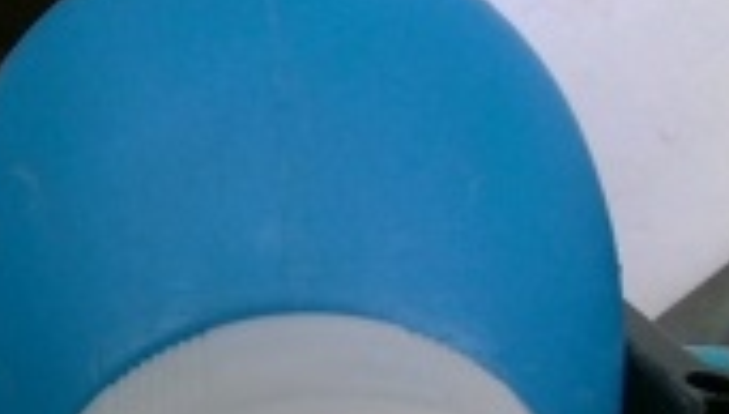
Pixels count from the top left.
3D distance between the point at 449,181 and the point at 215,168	2.0 cm
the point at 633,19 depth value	37.3 cm
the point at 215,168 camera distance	7.7 cm
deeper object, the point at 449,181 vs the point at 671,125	The point at 671,125
